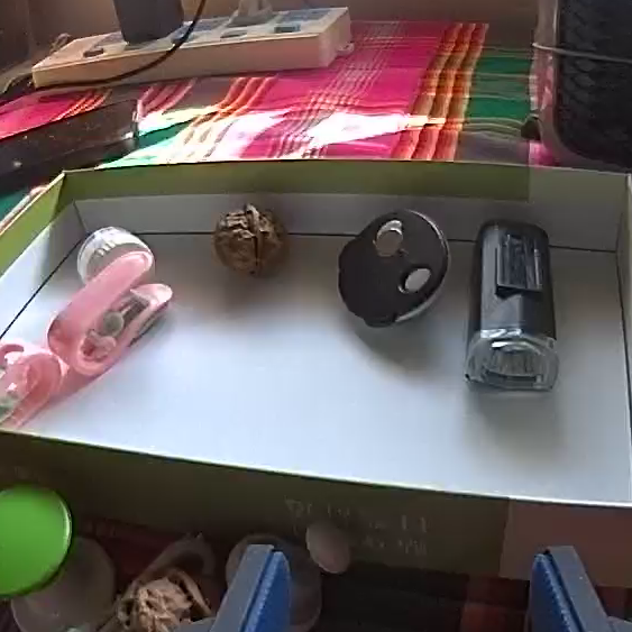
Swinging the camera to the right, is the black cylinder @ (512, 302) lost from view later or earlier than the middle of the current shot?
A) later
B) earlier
A)
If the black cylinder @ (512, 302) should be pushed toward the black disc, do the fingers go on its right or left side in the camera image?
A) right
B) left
A)
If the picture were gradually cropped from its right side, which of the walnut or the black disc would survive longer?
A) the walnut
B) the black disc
A)
